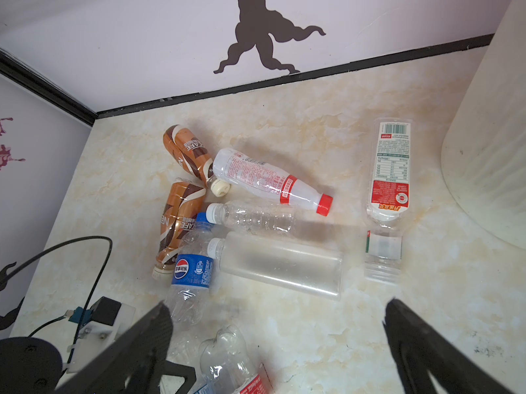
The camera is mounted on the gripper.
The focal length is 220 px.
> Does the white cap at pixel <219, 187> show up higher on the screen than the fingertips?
yes
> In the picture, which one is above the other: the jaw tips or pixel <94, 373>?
the jaw tips
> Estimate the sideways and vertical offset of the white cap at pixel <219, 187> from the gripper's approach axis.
left 9.9cm; down 9.1cm
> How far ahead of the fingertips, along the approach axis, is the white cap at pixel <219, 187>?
approx. 29.1cm
